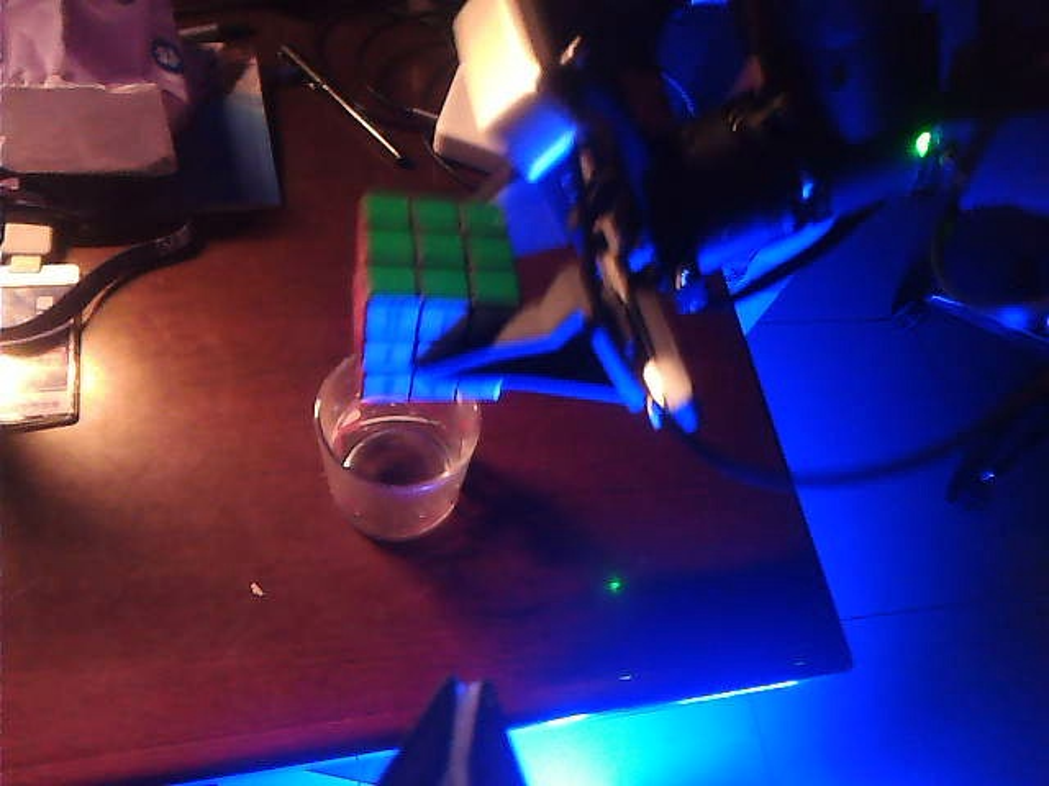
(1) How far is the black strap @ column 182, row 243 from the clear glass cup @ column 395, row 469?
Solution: 20.9 centimeters
